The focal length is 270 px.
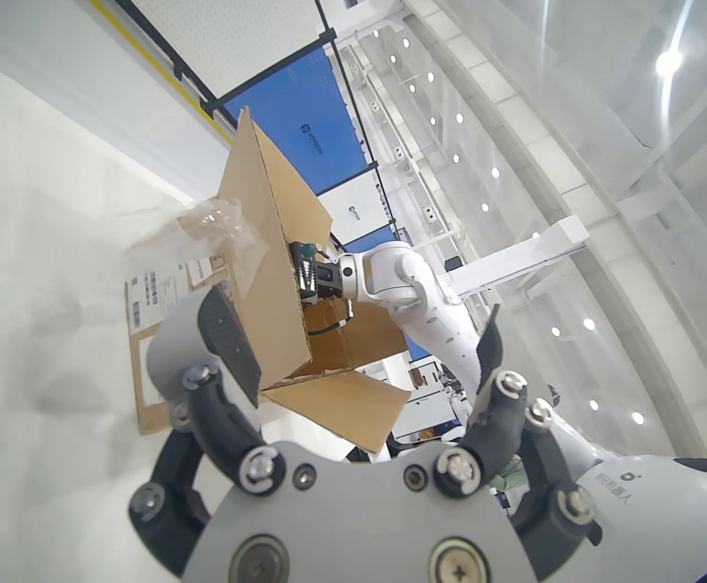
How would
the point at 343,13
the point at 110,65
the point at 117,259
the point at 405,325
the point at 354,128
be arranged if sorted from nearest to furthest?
the point at 117,259, the point at 405,325, the point at 110,65, the point at 354,128, the point at 343,13

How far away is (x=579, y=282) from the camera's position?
739.9 cm

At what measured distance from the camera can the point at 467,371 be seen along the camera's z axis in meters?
0.449

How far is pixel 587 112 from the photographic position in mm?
6141

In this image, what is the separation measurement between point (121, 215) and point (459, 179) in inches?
419.68

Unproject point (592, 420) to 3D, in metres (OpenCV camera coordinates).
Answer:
(6.943, 3.918, 7.480)

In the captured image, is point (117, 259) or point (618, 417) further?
point (618, 417)

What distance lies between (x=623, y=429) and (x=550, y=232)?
6043 mm

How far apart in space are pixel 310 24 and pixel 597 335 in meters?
9.569

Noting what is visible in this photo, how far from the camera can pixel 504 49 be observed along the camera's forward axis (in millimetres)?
7271

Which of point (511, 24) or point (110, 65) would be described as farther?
point (511, 24)

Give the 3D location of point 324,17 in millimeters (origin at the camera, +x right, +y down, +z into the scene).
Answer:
(-267, -1939, 1750)

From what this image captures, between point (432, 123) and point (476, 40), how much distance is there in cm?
267.7

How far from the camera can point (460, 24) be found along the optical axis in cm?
798.9

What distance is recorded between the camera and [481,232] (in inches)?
357.21

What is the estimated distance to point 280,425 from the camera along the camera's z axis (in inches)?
20.23

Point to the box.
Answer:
(275, 264)

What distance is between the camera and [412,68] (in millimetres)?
9026
